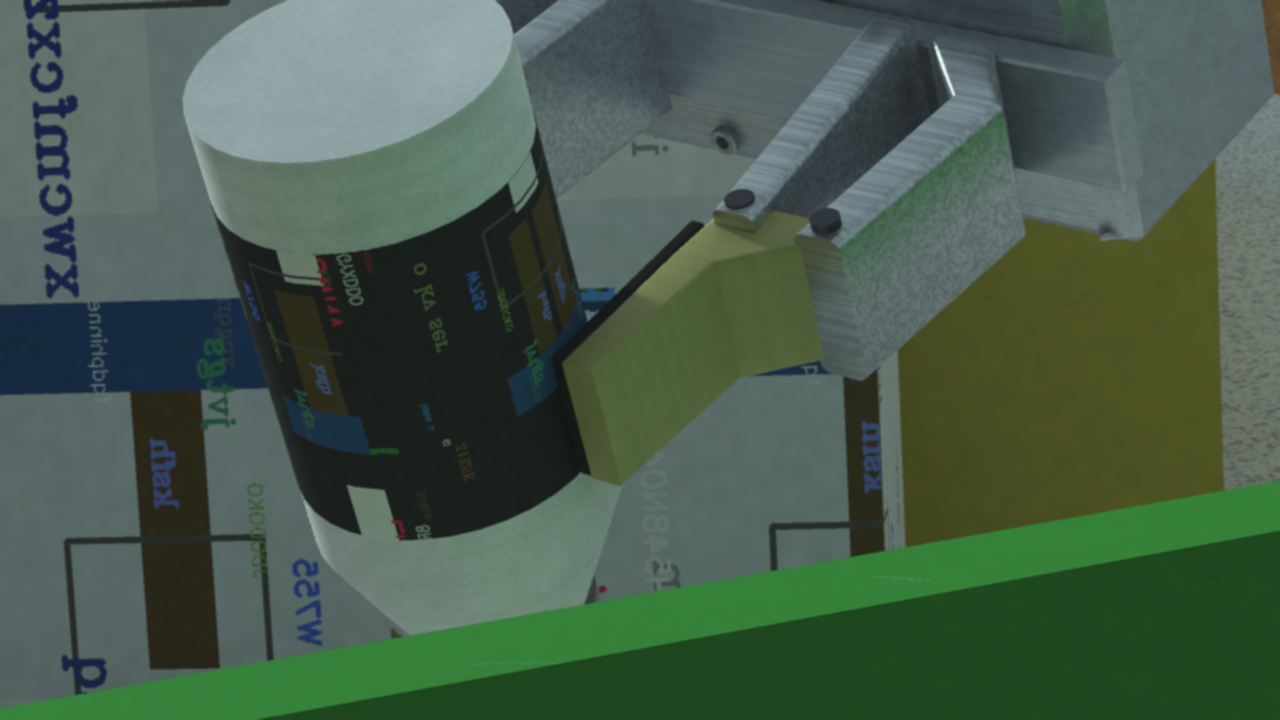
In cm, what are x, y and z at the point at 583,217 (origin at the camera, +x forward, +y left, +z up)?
(87.4, 1.1, 2.8)

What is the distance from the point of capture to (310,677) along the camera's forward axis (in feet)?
1.416

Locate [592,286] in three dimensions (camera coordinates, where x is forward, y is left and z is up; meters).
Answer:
(0.876, 0.009, 0.014)

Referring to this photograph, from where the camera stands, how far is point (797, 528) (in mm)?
880

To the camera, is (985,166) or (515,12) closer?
(985,166)

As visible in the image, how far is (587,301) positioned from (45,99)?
0.115 meters

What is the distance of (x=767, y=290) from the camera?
638 millimetres

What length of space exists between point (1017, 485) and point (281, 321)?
0.391 meters

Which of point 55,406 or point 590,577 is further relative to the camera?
point 55,406

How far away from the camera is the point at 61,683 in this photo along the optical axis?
905mm

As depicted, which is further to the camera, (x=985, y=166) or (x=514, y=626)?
(x=985, y=166)

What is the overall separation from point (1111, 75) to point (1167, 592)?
0.199 meters

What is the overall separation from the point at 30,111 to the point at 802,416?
6.50 inches

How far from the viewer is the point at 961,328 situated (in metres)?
0.976

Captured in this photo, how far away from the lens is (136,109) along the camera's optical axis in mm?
881

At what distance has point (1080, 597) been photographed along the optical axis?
1.515ft

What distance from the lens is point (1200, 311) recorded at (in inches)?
38.21

